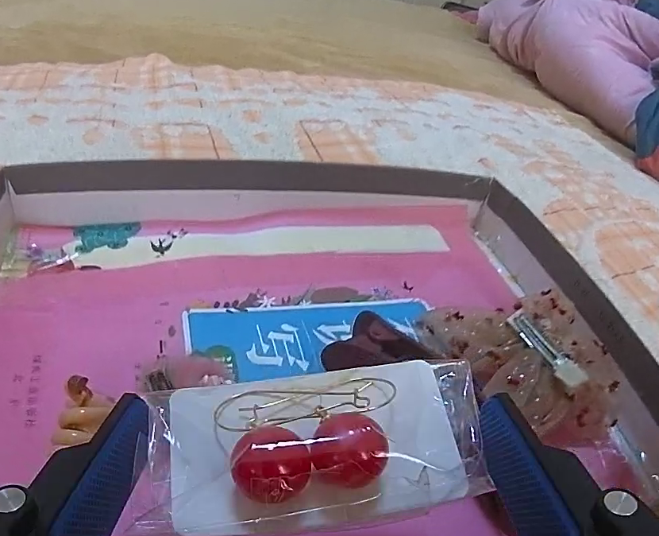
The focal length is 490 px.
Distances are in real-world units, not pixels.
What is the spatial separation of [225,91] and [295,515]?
0.402 metres

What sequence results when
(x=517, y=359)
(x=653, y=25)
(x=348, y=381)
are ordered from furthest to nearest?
(x=653, y=25)
(x=517, y=359)
(x=348, y=381)

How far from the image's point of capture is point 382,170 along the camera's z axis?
28.9cm

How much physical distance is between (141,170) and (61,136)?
13.1 cm

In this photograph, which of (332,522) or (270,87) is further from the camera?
(270,87)

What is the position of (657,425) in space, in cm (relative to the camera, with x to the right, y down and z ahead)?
(15.9, 7.5, 18.8)

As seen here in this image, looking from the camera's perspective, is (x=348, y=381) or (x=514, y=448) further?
(x=348, y=381)

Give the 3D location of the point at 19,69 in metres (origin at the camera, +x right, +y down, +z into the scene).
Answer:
(-0.330, -0.216, 0.418)

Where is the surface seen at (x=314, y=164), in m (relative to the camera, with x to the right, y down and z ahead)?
(-0.008, -0.059, 0.275)

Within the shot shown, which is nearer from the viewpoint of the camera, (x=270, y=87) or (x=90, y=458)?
(x=90, y=458)

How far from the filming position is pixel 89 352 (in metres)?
0.183

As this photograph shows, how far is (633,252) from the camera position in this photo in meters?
0.363

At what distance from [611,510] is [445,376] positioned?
0.208 feet

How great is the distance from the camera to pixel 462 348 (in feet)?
0.689

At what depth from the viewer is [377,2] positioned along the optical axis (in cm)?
139.2

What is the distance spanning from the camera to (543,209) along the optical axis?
1.232 ft

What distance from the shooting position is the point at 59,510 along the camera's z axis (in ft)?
0.217

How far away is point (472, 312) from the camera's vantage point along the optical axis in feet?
0.747

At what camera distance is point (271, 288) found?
23.9 cm

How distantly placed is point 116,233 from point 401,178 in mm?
170

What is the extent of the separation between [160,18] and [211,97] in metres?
0.416

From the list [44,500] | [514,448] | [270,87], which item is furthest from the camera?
[270,87]

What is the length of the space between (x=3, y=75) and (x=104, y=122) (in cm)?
19.2
